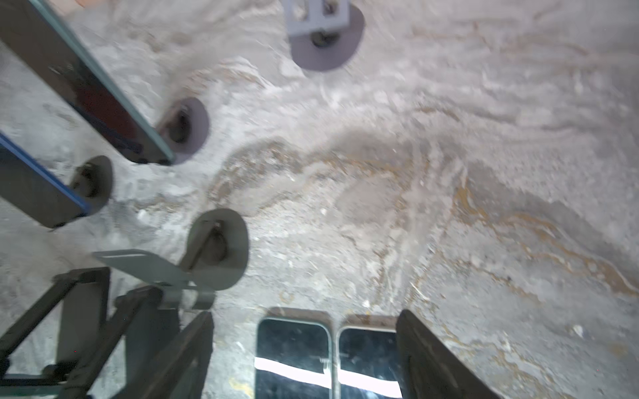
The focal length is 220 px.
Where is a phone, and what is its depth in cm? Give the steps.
Location: (294, 342)
Opposite edges: (255, 358), (331, 358)
Apparent size = 331 - 255 = 76 px
Physical size ~ 7.2 cm
Distance from the camera = focal length * physical size / apparent size = 220 * 7.2 / 76 = 20.8 cm
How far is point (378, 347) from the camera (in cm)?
18.1
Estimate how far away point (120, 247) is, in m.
0.291
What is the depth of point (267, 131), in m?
0.256
